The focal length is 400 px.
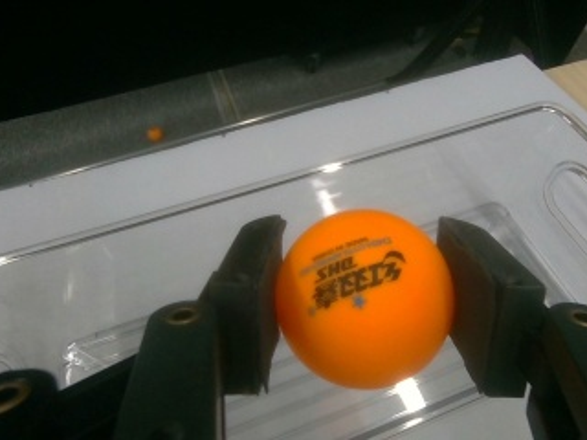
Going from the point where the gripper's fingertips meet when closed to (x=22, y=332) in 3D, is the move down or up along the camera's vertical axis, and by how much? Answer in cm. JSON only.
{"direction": "down", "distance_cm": 3.8}

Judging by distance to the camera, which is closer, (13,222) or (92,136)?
(13,222)

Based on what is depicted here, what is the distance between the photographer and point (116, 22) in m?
1.089

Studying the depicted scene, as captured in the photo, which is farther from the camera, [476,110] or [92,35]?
[92,35]

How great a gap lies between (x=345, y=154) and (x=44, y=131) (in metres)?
1.268

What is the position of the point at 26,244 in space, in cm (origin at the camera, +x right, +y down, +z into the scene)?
(-15.2, 1.4, 23.7)

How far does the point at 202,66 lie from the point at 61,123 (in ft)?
1.511

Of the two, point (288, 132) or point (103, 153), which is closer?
point (288, 132)

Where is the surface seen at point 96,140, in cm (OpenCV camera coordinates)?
(-57.6, -23.5, 120.9)

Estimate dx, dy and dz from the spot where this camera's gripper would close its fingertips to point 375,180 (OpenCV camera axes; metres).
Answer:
(0.034, -0.033, 0.133)

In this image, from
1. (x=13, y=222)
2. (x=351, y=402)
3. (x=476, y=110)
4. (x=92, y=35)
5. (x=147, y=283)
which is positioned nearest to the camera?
(x=351, y=402)

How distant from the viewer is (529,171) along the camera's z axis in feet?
0.650

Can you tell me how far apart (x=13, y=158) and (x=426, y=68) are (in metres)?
1.308

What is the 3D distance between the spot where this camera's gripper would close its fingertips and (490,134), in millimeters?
111

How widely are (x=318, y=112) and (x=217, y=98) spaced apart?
3.525 feet

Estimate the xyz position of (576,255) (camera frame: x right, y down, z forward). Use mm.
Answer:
(157, 20, 208)

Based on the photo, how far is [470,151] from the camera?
18.3 centimetres

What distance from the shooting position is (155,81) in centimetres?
126.8

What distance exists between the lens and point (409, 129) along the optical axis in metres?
0.275

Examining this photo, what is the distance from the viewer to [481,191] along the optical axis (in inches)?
9.09

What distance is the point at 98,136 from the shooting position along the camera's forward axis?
3.985ft

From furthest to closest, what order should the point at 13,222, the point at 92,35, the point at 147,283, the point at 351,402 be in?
1. the point at 92,35
2. the point at 13,222
3. the point at 147,283
4. the point at 351,402

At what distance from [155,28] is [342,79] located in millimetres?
586

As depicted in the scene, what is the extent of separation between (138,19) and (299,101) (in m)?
0.500

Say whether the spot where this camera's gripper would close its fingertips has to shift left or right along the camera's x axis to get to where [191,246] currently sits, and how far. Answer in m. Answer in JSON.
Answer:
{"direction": "left", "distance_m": 0.073}

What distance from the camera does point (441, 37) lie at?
1224 millimetres

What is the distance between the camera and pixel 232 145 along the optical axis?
276 millimetres
